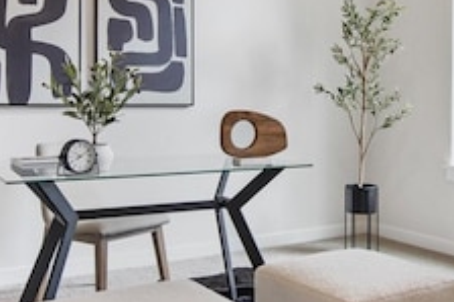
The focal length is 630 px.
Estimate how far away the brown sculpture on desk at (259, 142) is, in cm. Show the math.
Opposite edges: (219, 134), (287, 134)
Physical size ≈ 32.8 cm
Size in the image = 287 - 219 = 68 px
Depth = focal length × physical size / size in the image = 630 × 32.8 / 68 = 303.9 cm
